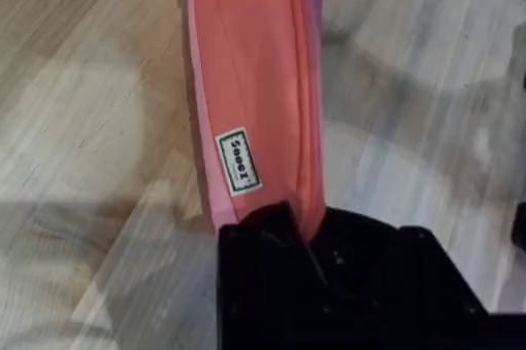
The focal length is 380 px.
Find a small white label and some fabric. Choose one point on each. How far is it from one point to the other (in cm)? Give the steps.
Small white label: at (244, 182), depth ≈ 20.2 cm
Fabric: at (253, 28), depth ≈ 19.5 cm
Gap in the image plane ≈ 8.0 cm
Depth gap = 20.2 - 19.5 = 0.7 cm
Distance = sqrt(gap in the image plane^2 + depth gap^2) = sqrt(8.0^2 + 0.7^2) = 8.0 cm
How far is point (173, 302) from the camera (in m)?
0.232
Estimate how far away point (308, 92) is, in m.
0.186
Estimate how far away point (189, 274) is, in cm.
23.9
